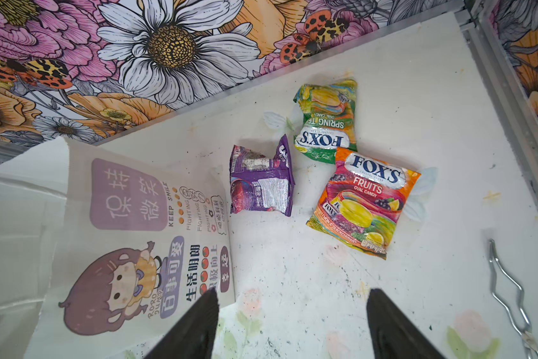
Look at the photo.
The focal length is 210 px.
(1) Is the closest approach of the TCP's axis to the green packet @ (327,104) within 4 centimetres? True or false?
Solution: False
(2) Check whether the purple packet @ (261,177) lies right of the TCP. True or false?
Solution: False
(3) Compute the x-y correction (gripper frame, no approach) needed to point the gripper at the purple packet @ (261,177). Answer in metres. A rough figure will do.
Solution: Left by 0.05 metres and down by 0.08 metres
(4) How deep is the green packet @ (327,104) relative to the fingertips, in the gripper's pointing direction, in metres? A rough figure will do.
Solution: Approx. 0.32 metres
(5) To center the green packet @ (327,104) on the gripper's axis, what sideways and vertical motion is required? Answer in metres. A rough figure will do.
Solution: Right by 0.06 metres and up by 0.03 metres
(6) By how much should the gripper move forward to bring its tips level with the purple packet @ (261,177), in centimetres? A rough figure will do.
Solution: Approx. 28 centimetres
